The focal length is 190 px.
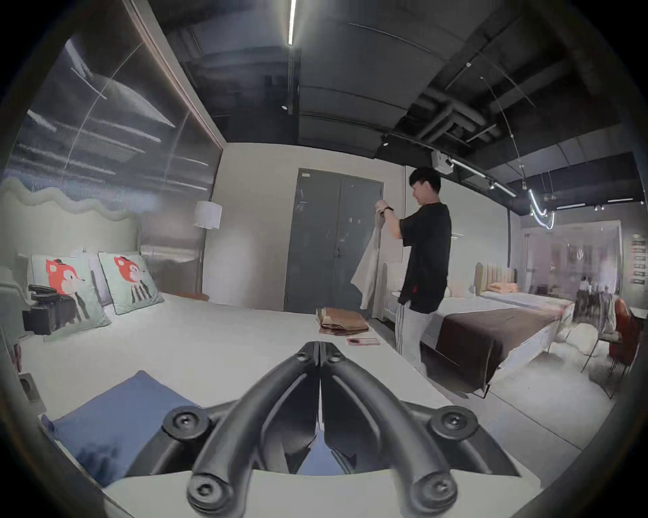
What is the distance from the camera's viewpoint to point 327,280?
2983 millimetres

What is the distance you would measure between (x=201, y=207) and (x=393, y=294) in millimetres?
2848

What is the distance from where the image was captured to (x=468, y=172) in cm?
313.3

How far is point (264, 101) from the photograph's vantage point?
8.599 feet

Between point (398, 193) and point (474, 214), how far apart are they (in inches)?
81.77

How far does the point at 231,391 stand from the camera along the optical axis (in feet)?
1.405

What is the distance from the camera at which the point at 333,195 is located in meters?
2.970

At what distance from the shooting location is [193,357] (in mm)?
536

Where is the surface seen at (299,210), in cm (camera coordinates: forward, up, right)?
(290.3, 76.3, -37.5)

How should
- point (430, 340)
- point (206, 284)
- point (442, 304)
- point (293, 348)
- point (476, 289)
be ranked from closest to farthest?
point (293, 348)
point (430, 340)
point (442, 304)
point (206, 284)
point (476, 289)

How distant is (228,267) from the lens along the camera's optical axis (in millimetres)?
2722

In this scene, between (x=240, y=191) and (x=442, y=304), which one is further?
(x=240, y=191)

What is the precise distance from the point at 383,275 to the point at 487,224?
314.6 centimetres

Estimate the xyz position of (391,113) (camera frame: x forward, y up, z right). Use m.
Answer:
(1.838, 1.825, 0.842)

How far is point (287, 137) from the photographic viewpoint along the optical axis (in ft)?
9.302

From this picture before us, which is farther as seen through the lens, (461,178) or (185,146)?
(461,178)

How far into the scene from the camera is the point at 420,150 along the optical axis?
3181 mm

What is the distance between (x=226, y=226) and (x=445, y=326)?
3.138 m

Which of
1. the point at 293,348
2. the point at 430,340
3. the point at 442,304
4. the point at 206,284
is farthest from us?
the point at 206,284

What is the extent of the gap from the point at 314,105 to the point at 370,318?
3.287 metres

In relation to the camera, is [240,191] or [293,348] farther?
[240,191]

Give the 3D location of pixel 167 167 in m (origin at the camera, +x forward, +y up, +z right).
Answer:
(1.468, 1.008, -1.697)

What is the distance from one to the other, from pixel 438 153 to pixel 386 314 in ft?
10.785
